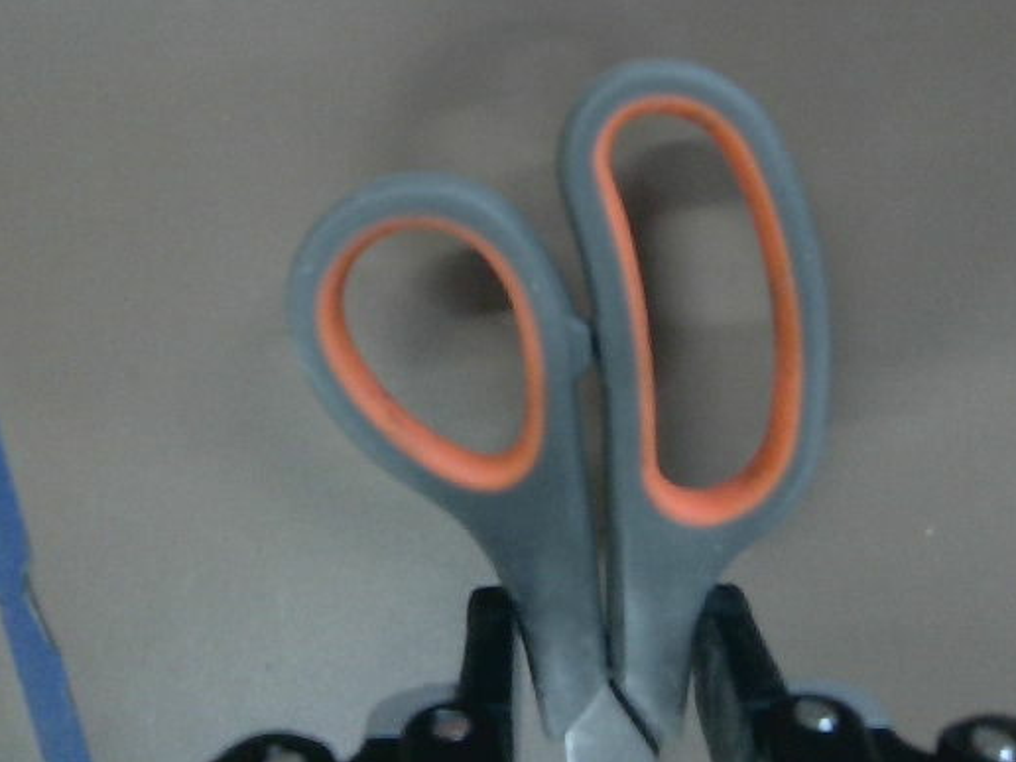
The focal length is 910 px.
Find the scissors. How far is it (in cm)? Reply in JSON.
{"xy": [609, 668], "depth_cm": 14.2}
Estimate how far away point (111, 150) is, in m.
0.158
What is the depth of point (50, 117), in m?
0.157
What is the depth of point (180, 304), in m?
0.164
